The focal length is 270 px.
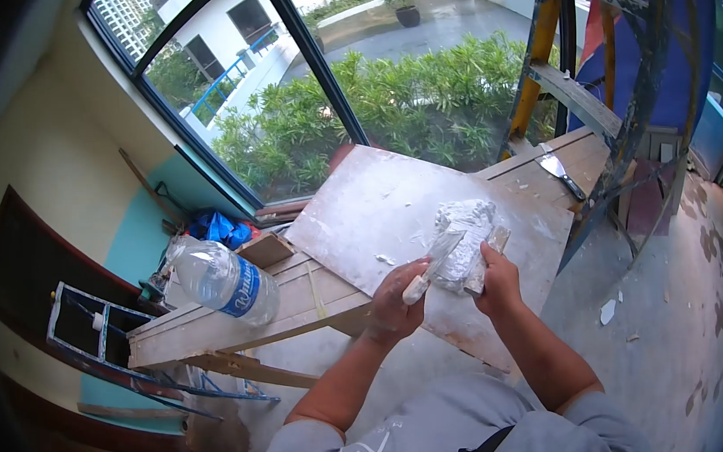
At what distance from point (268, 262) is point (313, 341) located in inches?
37.32

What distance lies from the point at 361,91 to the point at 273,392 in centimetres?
220.1

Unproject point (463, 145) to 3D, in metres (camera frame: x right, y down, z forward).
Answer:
(0.709, -0.565, 1.719)

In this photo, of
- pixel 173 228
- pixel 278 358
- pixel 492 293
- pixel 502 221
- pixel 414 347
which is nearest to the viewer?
pixel 492 293

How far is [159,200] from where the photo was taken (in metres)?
1.85

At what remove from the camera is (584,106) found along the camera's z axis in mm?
417

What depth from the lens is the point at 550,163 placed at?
624mm

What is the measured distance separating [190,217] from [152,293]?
720 millimetres

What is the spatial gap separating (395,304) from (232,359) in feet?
2.45

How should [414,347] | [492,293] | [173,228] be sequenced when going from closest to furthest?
[492,293], [414,347], [173,228]

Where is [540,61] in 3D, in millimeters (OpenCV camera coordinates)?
(514, -487, 542)

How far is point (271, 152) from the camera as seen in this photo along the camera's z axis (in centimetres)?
220.0

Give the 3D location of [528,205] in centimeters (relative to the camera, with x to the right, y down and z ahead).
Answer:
(43.0, -5.4, 59.3)

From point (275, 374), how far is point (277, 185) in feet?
5.73

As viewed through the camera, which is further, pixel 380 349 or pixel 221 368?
pixel 221 368

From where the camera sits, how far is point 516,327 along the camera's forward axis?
12.81 inches

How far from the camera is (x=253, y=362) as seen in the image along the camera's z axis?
84.0cm

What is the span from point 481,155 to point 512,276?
152.1 centimetres

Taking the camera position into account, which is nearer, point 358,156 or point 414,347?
point 358,156

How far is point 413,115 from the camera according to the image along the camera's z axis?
5.821 ft

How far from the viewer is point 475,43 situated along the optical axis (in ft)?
5.32

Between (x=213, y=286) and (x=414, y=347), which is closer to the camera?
(x=213, y=286)

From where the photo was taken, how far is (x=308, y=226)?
83.2 centimetres
